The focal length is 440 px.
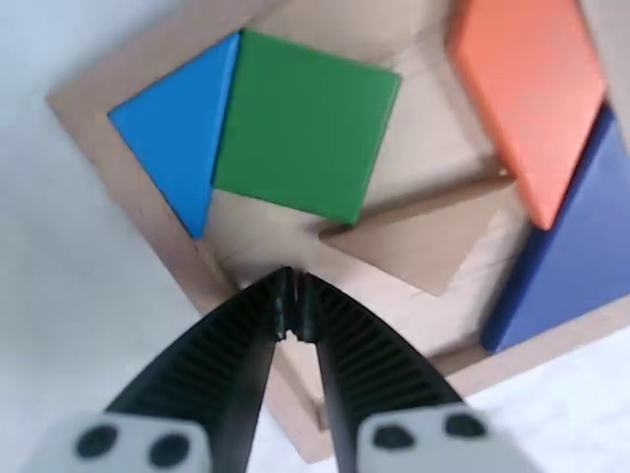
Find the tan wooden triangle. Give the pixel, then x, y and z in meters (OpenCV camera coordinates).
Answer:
(423,237), at (0.029, 0.000, 0.129)

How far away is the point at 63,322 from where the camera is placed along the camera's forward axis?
0.14m

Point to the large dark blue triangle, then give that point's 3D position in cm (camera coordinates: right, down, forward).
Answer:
[581,247], at (7.7, 0.3, 13.4)

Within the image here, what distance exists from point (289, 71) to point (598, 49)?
7.8cm

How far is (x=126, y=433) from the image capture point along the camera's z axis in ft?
0.24

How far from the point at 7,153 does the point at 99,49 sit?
1.52 inches

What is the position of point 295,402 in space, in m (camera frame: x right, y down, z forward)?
(-0.010, 0.057, 0.153)

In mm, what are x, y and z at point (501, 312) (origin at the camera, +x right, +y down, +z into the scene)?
(58, 25, 147)

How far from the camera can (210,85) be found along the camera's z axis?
108mm

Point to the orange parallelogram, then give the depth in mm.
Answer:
(527, 89), 115 mm

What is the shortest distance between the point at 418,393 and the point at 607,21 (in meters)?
0.10

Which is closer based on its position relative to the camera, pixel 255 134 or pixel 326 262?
pixel 255 134

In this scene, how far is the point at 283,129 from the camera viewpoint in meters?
0.11

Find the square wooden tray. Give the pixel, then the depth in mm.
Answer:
[123, 168], 115 mm

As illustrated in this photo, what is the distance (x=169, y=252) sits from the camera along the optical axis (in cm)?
12.4

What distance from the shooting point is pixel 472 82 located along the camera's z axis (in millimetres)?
116

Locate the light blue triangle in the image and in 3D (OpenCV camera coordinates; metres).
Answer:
(178, 129), at (-0.037, -0.027, 0.111)

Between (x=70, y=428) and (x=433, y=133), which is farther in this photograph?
(x=433, y=133)

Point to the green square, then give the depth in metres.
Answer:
(300,122), 0.112 metres

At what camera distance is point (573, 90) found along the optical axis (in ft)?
0.38

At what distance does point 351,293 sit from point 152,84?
0.08 meters

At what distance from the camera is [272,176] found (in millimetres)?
117

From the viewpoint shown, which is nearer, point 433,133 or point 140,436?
point 140,436
